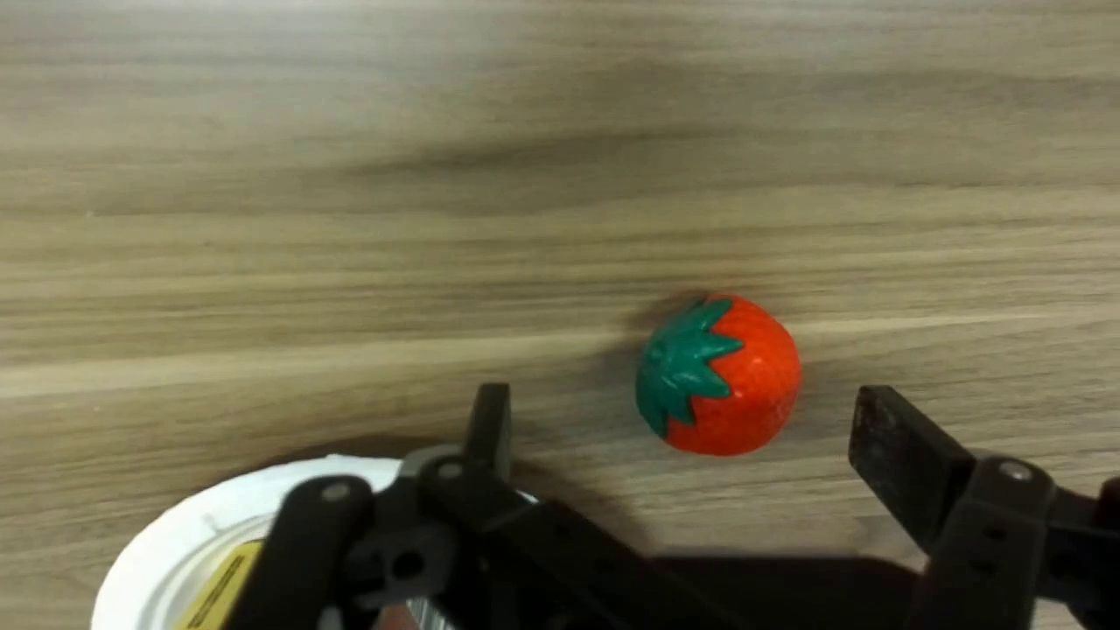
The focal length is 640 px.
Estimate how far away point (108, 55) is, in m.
0.166
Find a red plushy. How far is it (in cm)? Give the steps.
Location: (752, 395)
Edge pixels: (661, 437), (777, 321)
Span in the image = √((777 - 661)² + (437 - 321)²) = 164 px
True span ≈ 4.4 cm
Depth = focal length × true span / span in the image = 640 × 4.4 / 164 = 17.2 cm
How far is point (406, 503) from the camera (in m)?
0.113
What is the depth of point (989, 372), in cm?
20.8
